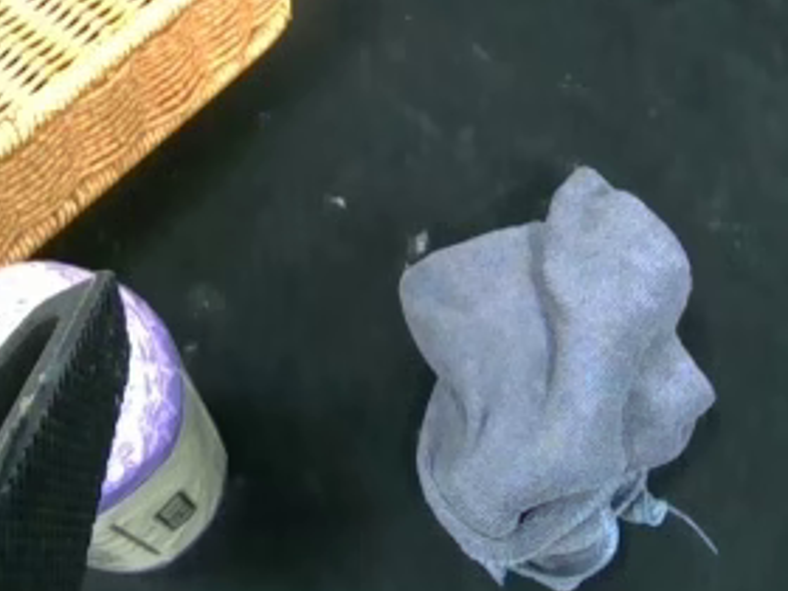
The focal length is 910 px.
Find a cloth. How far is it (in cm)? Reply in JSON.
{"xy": [561, 381], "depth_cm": 26.9}
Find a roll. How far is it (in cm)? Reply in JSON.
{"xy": [156, 488], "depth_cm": 22.0}
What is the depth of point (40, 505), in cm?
9.0
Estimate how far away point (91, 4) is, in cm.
36.0
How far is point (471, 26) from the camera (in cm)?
38.2
